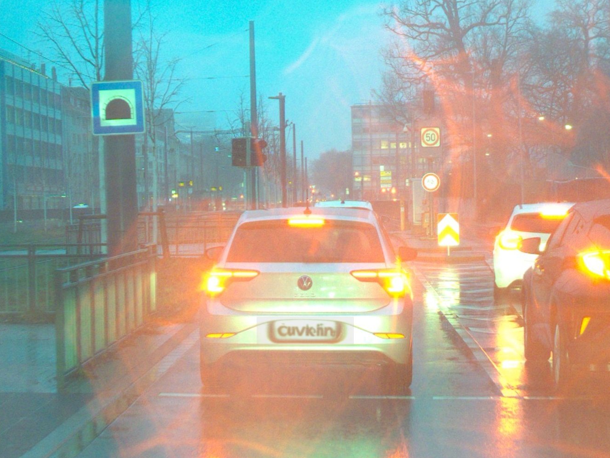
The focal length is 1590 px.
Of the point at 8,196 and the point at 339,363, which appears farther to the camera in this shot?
the point at 8,196

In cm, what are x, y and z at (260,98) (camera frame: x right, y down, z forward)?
(-49, -146, 1791)

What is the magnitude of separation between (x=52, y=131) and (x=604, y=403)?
8573mm

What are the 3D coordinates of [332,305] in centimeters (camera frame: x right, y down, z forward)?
(21, 58, 1203)

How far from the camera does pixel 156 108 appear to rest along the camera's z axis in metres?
17.9

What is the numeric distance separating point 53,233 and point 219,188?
193 cm

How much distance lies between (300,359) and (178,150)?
645 centimetres

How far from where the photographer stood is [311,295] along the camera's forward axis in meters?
12.0

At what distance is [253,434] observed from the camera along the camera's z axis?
39.0 ft

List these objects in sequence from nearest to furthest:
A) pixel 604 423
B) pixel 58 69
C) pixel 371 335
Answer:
1. pixel 604 423
2. pixel 371 335
3. pixel 58 69

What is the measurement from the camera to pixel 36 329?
1806 centimetres

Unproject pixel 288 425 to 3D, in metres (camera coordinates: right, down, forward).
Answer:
(-0.12, 1.46, 11.91)

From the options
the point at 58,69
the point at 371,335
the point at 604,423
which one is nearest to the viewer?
the point at 604,423

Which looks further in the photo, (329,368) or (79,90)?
(79,90)

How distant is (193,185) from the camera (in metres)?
18.0

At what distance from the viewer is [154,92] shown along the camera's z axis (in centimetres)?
1796

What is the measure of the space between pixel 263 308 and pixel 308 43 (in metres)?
6.54

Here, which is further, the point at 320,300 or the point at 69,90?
the point at 69,90

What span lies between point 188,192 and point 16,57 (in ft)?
7.93

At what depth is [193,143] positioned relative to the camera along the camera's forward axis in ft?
59.0

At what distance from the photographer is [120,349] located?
15.0m

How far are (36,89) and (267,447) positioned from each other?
7193 millimetres

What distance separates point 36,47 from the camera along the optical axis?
1777 centimetres
